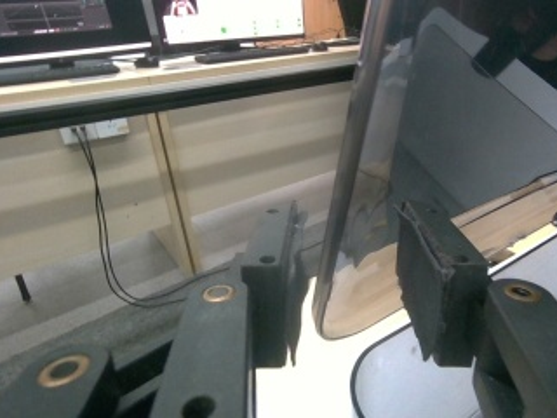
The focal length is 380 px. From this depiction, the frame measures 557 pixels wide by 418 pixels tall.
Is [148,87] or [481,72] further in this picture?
[148,87]

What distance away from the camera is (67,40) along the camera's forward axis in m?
1.321

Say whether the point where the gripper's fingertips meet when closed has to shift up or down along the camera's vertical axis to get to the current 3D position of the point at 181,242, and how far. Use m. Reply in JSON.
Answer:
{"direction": "down", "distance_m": 0.117}

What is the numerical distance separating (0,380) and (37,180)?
0.597 metres

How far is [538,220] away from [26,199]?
4.063 feet

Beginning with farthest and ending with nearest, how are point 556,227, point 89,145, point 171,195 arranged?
point 171,195
point 89,145
point 556,227

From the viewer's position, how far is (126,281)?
4.905 feet

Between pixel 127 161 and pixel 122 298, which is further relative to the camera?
pixel 122 298

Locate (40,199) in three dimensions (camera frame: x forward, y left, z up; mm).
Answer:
(1119, 664, 27)

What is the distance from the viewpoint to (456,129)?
117mm

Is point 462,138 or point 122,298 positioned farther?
point 122,298

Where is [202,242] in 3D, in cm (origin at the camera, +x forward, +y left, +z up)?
(166.3, 32.1, -14.6)

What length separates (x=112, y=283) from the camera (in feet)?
4.823

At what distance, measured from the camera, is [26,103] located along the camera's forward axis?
0.794m

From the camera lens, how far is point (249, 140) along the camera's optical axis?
1401mm

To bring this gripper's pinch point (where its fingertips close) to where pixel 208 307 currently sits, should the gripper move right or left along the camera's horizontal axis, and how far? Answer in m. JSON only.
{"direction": "left", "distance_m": 0.032}

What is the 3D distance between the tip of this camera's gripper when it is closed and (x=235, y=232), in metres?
1.634

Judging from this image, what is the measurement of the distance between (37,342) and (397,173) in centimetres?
149.0

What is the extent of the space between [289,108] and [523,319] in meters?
1.424

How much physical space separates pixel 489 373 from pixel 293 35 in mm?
1735

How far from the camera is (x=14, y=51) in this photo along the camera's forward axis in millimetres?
1278

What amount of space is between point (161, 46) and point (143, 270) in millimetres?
858

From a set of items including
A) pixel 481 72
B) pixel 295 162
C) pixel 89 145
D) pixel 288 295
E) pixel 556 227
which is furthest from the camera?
pixel 295 162

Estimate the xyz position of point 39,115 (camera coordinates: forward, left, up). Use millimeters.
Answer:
(751, 449, 176)

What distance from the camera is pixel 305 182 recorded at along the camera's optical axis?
1992 millimetres

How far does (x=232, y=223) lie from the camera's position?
1.790 metres

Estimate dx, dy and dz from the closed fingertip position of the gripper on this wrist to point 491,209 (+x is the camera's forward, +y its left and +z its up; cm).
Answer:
(4.7, -7.5, 0.7)
